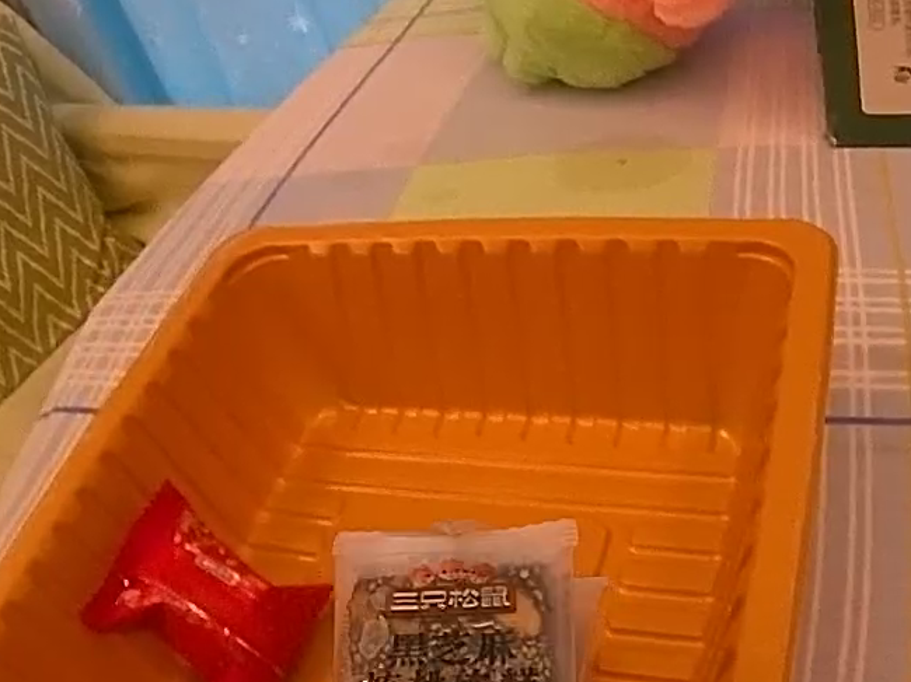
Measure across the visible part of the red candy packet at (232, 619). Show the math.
Physical span ≈ 6.2 cm
Opposite edges: (120, 550), (297, 660)
Span in pixels = √((297 - 120)² + (660 - 550)²) = 208 px
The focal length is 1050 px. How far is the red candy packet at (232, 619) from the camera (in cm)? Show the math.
Distance = focal length × physical span / span in pixels = 1050 × 6.2 / 208 = 31.3 cm
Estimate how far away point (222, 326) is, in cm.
35.7
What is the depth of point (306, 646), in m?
0.316
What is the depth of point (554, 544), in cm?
15.8
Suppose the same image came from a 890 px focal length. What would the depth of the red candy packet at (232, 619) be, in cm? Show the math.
Distance = focal length × physical span / span in pixels = 890 × 6.2 / 208 = 26.5 cm
